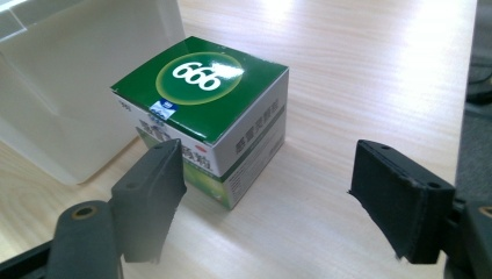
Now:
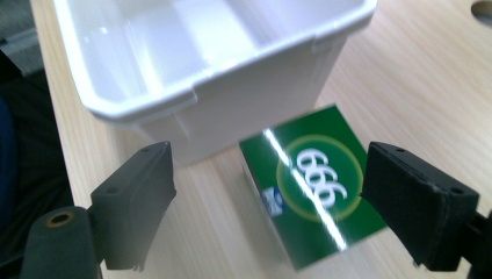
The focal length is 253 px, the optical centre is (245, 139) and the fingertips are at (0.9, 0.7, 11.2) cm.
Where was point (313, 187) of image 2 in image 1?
[196, 83]
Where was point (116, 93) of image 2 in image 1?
out of view
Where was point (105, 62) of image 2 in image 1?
out of view
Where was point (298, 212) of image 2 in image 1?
[190, 103]
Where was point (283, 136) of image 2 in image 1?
[154, 66]
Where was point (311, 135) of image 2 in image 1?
[180, 56]
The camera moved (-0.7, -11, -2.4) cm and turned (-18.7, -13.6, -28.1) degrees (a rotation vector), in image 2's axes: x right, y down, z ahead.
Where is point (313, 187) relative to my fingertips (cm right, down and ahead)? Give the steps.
Match in image 1: (196, 83)
Lens distortion: small
Corrected for the turn = (196, 83) rotated by (18.7, 13.6, 28.1) degrees = (311, -15)
Parallax in y = -15 − 187 = -202 px
Pixels from centre = -15 − 139 = -154 px
Depth = (focal length × move down − pixels from centre × move ahead) / parallax = (253 × (-11) − (-154) × (-2.4)) / (-202) = (-2783 − 369.6) / (-202) = -3152.6 / (-202) = 15.6 cm
Right of the camera = (x − centre x) × depth / focal length = (313 − 245) × 15.6 / 253 = 4.2 cm
Down from the camera = (y − centre y) × depth / focal length = (187 − 139) × 15.6 / 253 = 3.0 cm
From the fingertips = (right, down, depth) − fingertips = (4.2, 3.0, 15.6) − (0.9, 0.7, 11.2) = (3.3, 2.3, 4.4) cm
Between the fingers? no
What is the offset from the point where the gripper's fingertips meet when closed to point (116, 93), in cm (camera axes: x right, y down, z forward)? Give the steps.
Match in image 1: out of view, so can't triangulate
Depth by eye ≈ 16.5 cm
Right of the camera = (x − centre x) × depth / focal length = (116 − 245) × 16.5 / 253 = -8.4 cm
Down from the camera = (y − centre y) × depth / focal length = (93 − 139) × 16.5 / 253 = -3.0 cm
From the fingertips = (right, down, depth) − fingertips = (-8.4, -3.0, 16.5) − (0.9, 0.7, 11.2) = (-9.3, -3.7, 5.3) cm
Between the fingers? no
